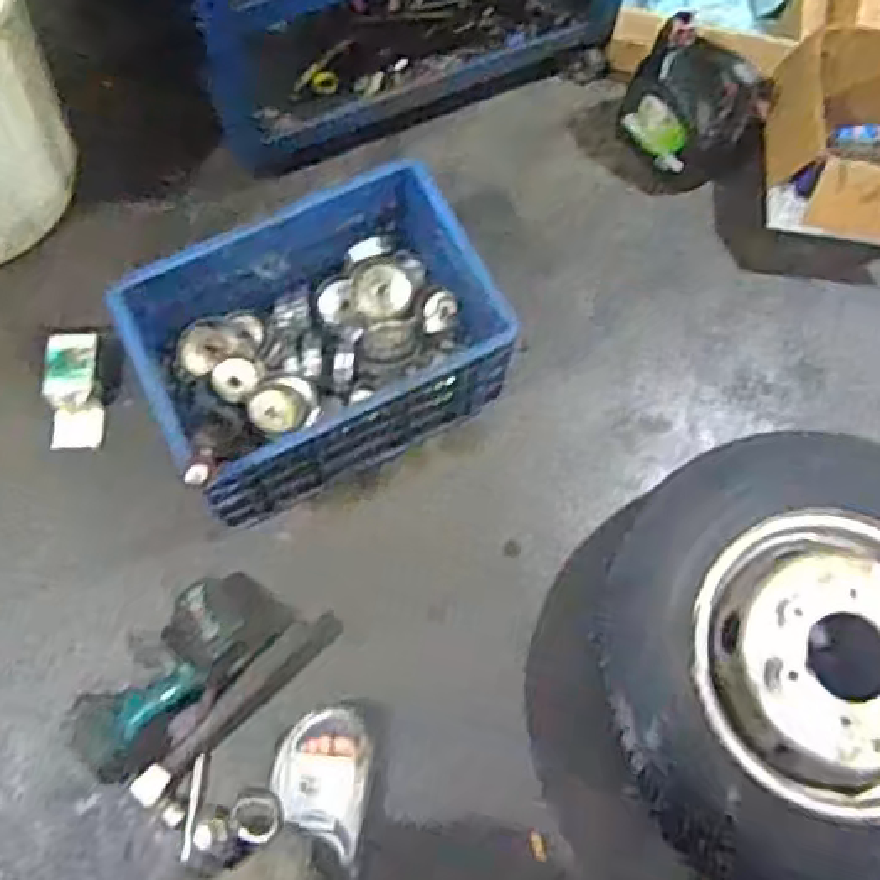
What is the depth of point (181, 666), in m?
1.312
